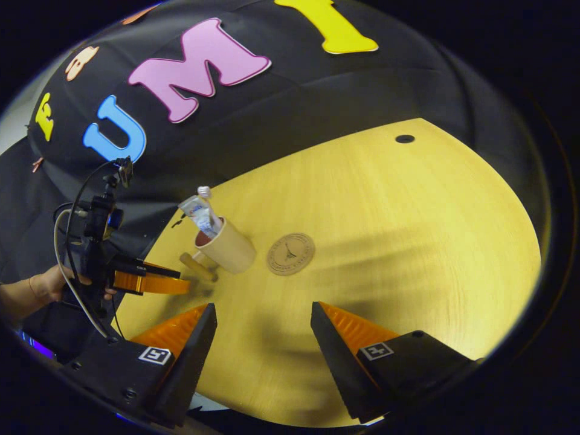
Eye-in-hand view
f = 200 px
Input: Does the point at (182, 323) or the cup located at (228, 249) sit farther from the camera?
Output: cup located at (228, 249)
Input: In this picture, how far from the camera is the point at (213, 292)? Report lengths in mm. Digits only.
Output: 343
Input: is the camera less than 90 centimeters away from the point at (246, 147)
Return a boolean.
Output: true
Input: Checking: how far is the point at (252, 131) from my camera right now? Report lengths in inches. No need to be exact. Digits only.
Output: 22
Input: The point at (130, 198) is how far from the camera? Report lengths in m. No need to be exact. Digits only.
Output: 0.74
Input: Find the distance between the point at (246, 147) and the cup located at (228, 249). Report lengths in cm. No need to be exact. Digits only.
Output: 45
